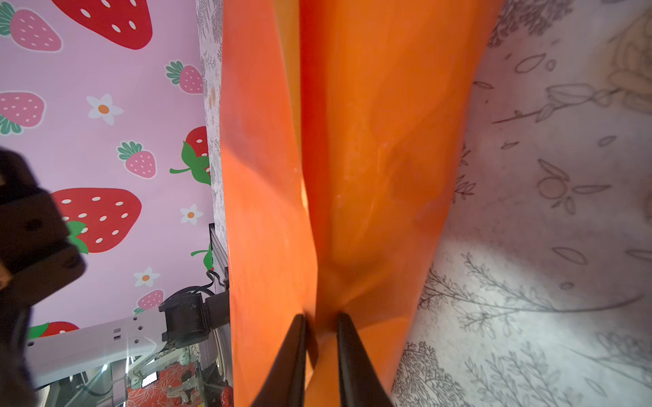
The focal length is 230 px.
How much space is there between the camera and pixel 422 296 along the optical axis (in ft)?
0.447

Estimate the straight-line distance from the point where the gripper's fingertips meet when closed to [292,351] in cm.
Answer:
2.5

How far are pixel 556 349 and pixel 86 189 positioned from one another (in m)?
0.818

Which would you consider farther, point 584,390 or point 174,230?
point 174,230

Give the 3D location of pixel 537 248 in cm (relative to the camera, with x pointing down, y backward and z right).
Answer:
(1.8, -9.1, 8.6)

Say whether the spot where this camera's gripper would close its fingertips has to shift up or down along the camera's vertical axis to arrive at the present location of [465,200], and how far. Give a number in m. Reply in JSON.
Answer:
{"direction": "up", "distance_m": 0.050}

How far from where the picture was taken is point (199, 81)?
2.057 feet

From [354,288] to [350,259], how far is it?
13 millimetres

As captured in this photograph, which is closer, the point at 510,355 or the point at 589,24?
the point at 589,24

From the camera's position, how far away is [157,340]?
372 millimetres

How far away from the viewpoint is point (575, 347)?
0.086 metres

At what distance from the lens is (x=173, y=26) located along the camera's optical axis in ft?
1.854

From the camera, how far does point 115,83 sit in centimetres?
53.5

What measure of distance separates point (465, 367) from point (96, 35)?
2.625 ft

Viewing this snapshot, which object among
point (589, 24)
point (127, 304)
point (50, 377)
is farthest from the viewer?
point (127, 304)

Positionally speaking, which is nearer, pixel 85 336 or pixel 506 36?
pixel 506 36

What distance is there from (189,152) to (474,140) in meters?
0.726

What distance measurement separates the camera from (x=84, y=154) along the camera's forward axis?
1.763 ft

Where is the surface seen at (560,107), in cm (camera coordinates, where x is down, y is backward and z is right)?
(-3.1, -8.2, 8.5)

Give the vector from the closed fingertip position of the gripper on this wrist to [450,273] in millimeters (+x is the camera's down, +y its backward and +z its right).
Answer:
(-14, -26, 67)

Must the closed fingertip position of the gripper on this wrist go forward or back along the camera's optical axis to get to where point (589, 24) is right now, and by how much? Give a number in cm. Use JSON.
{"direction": "back", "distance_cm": 2.1}

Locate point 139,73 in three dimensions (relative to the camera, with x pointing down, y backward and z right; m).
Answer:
(-0.286, -0.554, -0.445)

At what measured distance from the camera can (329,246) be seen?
0.280ft

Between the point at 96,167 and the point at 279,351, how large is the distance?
0.730 metres

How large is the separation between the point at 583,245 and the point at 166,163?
774 mm

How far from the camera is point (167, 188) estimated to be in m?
0.655

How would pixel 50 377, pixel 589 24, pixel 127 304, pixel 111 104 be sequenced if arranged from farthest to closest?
pixel 127 304, pixel 111 104, pixel 50 377, pixel 589 24
